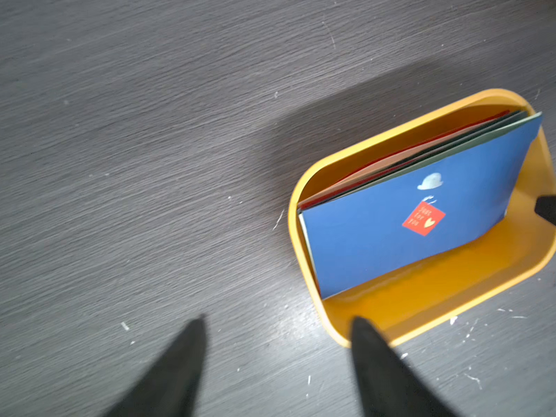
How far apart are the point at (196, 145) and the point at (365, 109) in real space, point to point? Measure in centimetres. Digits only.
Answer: 18.4
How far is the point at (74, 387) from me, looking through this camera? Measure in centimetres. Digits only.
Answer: 23.5
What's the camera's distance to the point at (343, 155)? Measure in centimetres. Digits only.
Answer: 18.8
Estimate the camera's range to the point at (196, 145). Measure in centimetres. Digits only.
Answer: 23.5
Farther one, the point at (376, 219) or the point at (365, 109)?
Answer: point at (365, 109)
